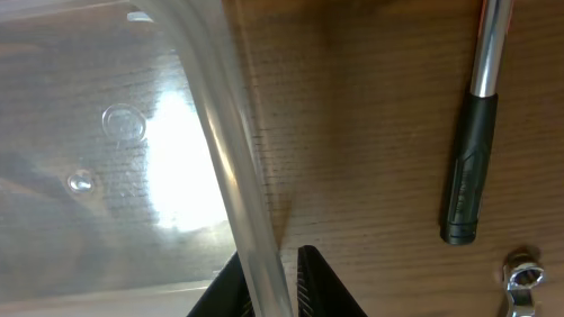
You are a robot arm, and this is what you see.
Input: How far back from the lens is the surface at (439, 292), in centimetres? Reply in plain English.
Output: The camera is separated from the surface at (439, 292) by 22.3 cm.
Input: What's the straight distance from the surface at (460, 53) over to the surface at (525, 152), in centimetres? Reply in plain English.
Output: The distance of the surface at (460, 53) from the surface at (525, 152) is about 6.3 cm.
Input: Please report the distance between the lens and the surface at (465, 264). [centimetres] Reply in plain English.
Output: The surface at (465, 264) sits 21.1 cm from the camera.
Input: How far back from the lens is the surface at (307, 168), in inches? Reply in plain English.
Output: Looking through the camera, the surface at (307, 168) is about 7.0 in away.
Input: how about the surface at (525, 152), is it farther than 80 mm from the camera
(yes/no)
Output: yes
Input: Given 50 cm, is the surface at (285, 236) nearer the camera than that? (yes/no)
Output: yes
